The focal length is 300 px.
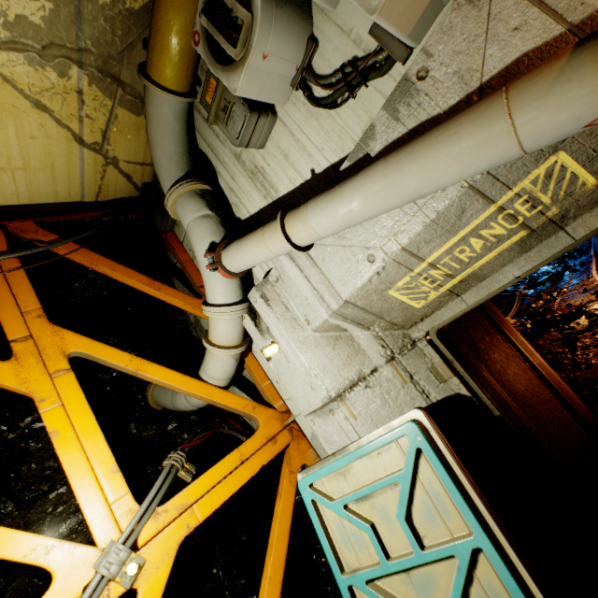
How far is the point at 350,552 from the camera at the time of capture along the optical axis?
2.81m

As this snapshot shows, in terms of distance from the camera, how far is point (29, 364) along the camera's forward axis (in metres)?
3.34

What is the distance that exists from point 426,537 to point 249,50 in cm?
420

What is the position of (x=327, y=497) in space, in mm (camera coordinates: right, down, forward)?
(283, 1970, 2967)

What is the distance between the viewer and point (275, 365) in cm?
375

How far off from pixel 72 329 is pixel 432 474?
543 centimetres

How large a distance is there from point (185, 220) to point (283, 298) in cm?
157

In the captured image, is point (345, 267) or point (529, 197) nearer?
point (529, 197)

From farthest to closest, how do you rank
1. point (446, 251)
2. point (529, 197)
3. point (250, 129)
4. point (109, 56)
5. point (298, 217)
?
point (109, 56) → point (250, 129) → point (298, 217) → point (446, 251) → point (529, 197)

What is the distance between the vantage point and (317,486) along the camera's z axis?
3.10 m

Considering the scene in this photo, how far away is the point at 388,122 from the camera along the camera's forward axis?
2.15 m

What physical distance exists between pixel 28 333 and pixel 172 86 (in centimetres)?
329

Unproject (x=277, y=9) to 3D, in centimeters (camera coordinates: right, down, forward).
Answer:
(-16, -225, 233)

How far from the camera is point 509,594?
83.0 inches

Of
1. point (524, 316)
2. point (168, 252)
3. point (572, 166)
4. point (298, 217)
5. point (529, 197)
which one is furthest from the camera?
point (524, 316)

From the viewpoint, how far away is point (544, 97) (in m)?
1.33

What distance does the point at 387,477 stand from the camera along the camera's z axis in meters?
2.62

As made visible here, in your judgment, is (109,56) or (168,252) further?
(168,252)

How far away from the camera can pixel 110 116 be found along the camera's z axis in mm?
4066

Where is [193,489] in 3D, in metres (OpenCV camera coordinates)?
(-1.21, 2.18, 3.43)

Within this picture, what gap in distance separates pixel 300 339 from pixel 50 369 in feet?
9.39

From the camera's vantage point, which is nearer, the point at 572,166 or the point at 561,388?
the point at 572,166

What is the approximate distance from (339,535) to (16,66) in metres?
5.82
